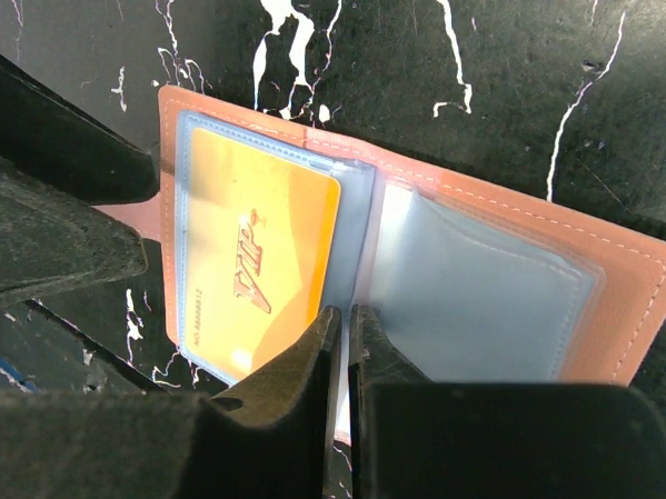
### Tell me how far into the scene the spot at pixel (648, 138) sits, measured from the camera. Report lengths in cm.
9.9 cm

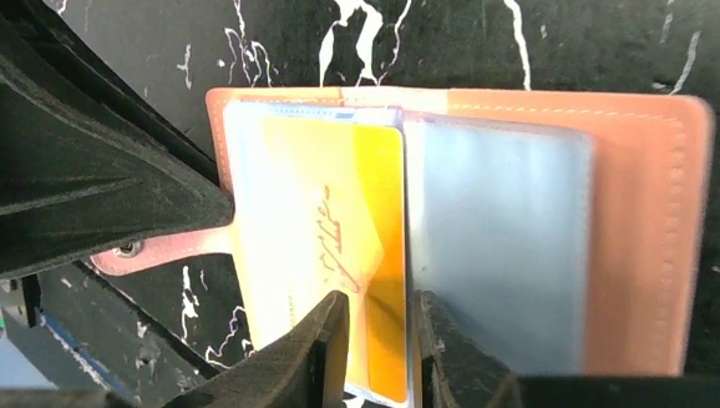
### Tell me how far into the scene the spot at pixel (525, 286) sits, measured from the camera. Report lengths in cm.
12.7 cm

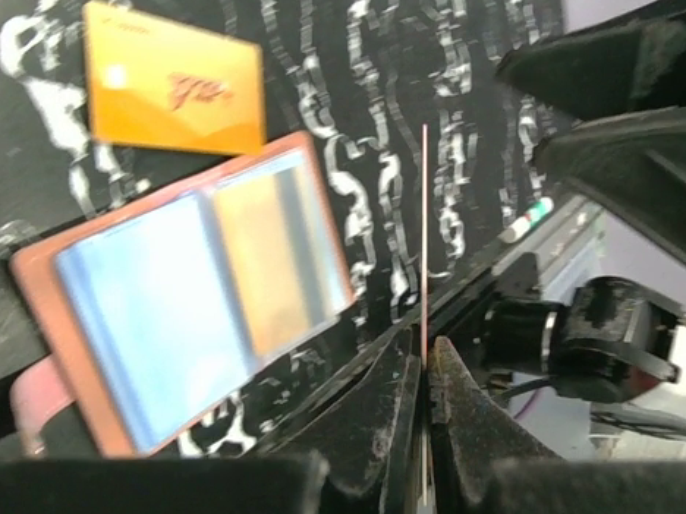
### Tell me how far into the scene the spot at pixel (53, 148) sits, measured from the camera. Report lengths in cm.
25.3 cm

